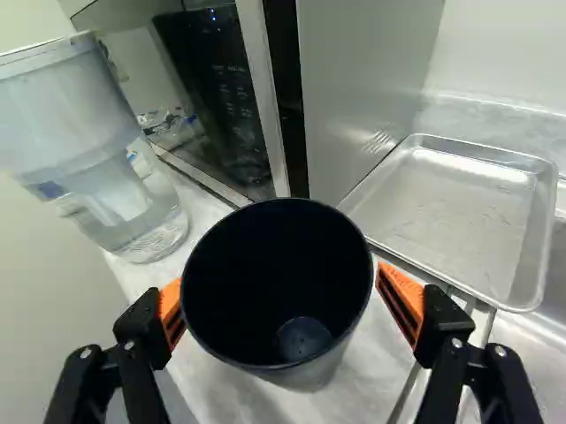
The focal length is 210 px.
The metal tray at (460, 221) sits 30.3 cm from the camera.
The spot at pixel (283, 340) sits 22.0 cm from the camera.
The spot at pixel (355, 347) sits 21.0 cm from the camera.
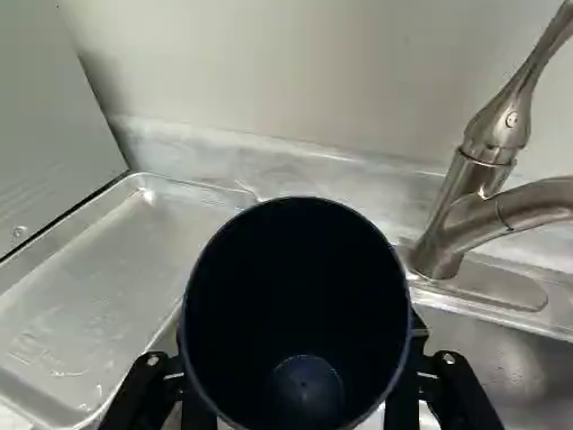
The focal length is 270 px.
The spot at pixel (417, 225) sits 37.9 cm from the camera.
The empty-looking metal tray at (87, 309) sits 29.4 cm from the camera.
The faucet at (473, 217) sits 22.1 cm from the camera.
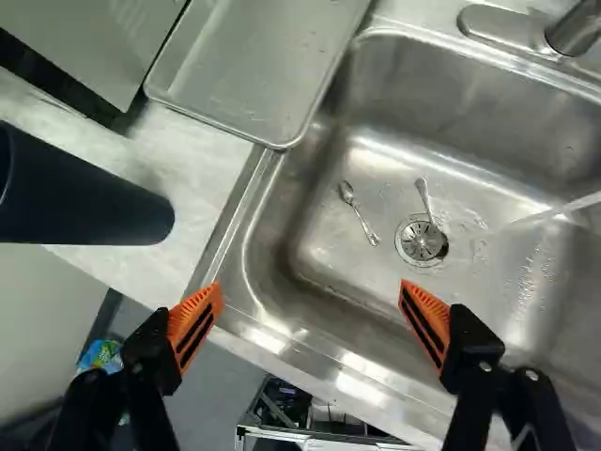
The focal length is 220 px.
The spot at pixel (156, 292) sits 28.6 cm from the camera.
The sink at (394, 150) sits 48.7 cm from the camera.
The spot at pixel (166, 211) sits 28.2 cm from the camera.
